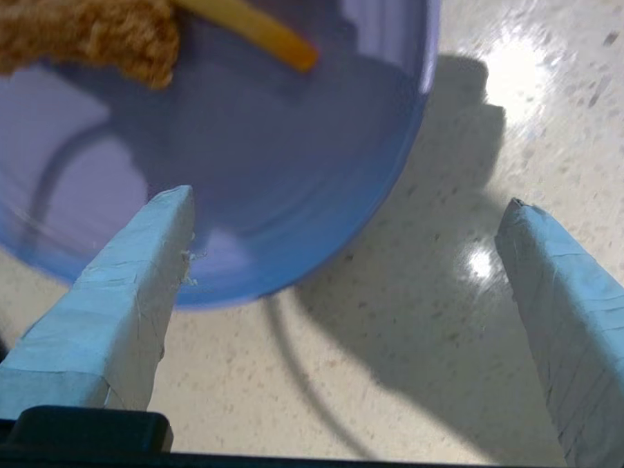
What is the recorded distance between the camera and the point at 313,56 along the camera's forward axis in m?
0.138

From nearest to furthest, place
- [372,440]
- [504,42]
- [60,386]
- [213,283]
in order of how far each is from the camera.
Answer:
[60,386]
[504,42]
[213,283]
[372,440]

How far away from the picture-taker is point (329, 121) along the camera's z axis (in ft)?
0.490

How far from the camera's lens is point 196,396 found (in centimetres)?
22.7

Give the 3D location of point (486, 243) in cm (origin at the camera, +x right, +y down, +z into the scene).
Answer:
(6.6, 0.4, 17.0)

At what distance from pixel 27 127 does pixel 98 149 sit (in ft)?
0.090

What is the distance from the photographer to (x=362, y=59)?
13.9cm

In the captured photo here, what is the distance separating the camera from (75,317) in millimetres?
79

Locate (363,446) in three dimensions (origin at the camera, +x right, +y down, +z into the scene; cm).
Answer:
(2.6, 11.0, 23.2)

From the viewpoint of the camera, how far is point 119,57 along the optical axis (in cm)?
13.2

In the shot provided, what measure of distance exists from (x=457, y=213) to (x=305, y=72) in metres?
0.075

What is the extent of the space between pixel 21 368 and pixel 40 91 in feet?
0.409

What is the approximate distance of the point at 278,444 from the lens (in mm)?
237

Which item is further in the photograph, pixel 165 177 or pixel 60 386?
pixel 165 177

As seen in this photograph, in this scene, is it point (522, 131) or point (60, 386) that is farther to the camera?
point (522, 131)

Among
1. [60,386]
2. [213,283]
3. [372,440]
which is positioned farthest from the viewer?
[372,440]

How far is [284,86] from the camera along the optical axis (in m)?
0.148

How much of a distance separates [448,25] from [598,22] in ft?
0.137

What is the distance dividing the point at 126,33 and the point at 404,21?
0.080 meters

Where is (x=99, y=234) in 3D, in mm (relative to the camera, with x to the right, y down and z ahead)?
(-87, 0, 180)

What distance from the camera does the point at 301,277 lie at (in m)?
0.157

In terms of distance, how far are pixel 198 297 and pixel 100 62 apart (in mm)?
88

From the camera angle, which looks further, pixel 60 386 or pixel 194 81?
pixel 194 81
